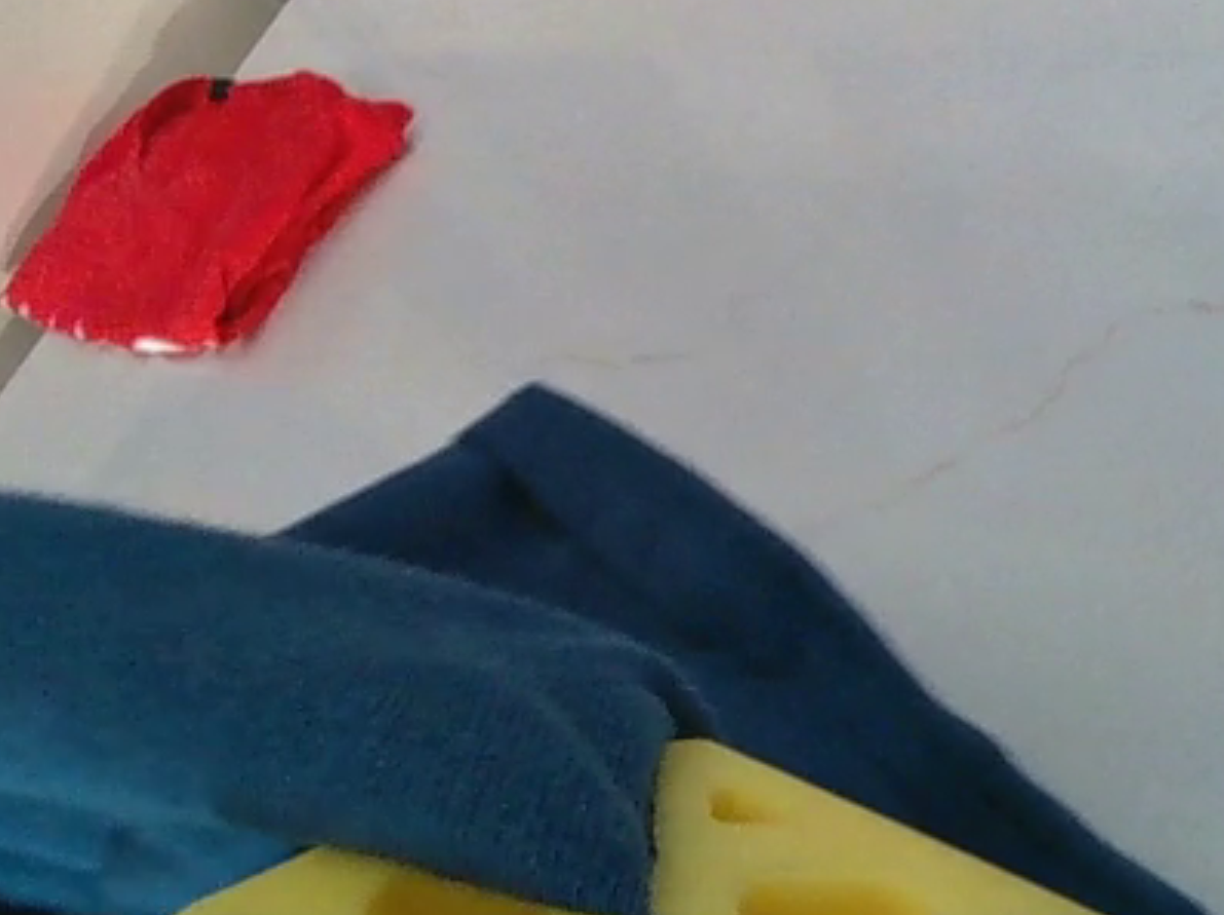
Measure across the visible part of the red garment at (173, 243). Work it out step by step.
Actual size: about 19.7 cm
Endpoints: (93, 341), (312, 75)
Size in the image = sqrt((312 - 93)^2 + (341 - 75)^2) = 345 px
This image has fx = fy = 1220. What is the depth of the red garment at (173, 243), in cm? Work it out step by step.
Depth = focal length * actual size / size in the image = 1220 * 19.7 / 345 = 69.7 cm
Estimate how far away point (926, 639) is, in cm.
37.4
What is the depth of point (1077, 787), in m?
0.330
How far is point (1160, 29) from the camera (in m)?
0.461
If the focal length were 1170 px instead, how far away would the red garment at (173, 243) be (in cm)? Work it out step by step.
Depth = focal length * actual size / size in the image = 1170 * 19.7 / 345 = 66.8 cm
